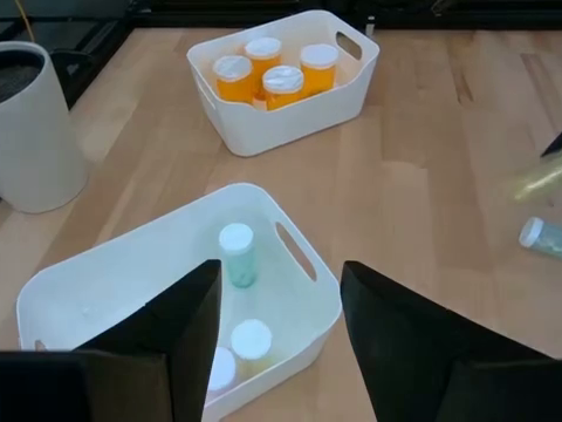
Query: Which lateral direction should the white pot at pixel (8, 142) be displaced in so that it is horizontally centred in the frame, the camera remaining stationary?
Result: right
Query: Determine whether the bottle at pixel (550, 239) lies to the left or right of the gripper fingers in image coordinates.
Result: right
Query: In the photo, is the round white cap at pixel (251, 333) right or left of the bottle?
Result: left
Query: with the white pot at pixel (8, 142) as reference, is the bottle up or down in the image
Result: down
